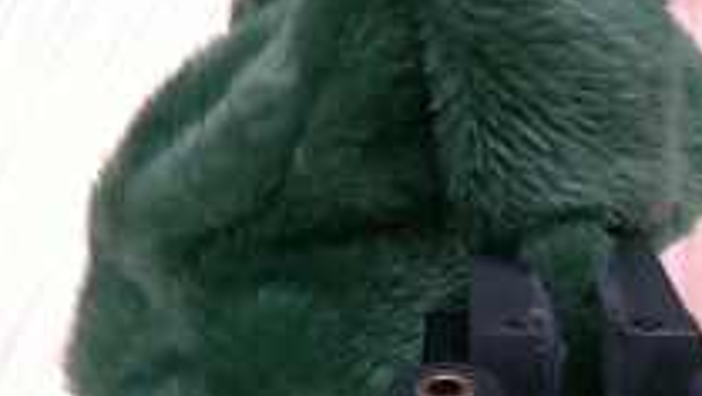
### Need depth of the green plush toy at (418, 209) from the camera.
around 3.8 inches

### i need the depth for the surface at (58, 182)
around 9.8 inches

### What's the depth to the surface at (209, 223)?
around 4.2 inches

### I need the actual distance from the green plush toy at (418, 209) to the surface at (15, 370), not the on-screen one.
around 6.1 inches

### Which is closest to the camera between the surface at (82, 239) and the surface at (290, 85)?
the surface at (290, 85)

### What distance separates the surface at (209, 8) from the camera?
around 11.0 inches

